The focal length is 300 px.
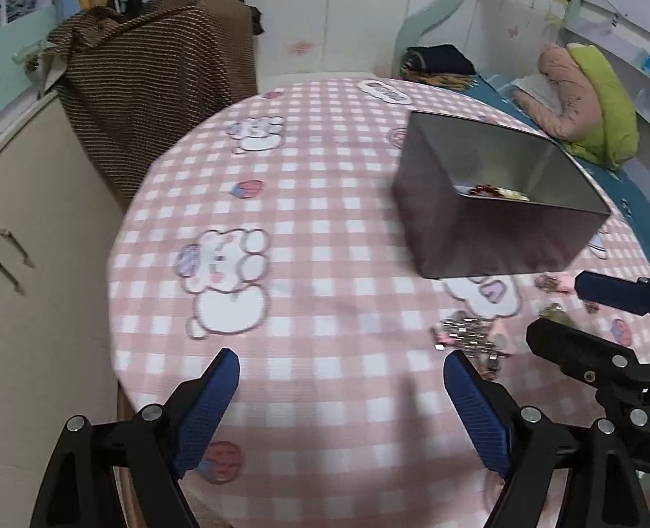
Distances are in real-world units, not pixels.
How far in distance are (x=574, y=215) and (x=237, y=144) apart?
28.7 cm

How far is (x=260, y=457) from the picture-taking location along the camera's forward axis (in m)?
0.115

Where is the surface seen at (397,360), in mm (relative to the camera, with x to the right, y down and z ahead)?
(37, 51, 147)

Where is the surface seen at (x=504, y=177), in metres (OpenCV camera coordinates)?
(0.160, -0.079, 0.225)

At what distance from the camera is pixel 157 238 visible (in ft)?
0.635

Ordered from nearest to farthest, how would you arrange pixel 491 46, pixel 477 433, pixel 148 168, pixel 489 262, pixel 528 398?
pixel 477 433
pixel 528 398
pixel 489 262
pixel 148 168
pixel 491 46

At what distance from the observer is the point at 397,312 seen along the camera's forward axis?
16.4 cm

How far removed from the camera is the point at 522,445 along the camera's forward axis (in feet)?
0.185

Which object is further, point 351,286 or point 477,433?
point 351,286

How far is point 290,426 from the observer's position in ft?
0.411

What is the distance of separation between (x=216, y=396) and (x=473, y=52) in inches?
74.88

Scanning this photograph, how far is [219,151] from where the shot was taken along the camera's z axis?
0.854 ft

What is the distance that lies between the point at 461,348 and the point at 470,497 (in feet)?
0.279

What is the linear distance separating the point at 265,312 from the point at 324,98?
29.7 centimetres

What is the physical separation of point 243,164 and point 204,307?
0.461 ft

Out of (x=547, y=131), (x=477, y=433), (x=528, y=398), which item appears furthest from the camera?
(x=547, y=131)

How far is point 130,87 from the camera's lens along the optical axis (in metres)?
0.537

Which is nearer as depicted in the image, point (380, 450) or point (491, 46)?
point (380, 450)

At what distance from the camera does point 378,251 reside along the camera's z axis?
0.625ft

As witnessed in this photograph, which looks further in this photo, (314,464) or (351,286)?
(351,286)

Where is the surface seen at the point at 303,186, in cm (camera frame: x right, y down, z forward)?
(-1.7, -6.1, 22.8)

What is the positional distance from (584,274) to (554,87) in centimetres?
152.8

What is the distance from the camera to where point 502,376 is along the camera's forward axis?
139mm
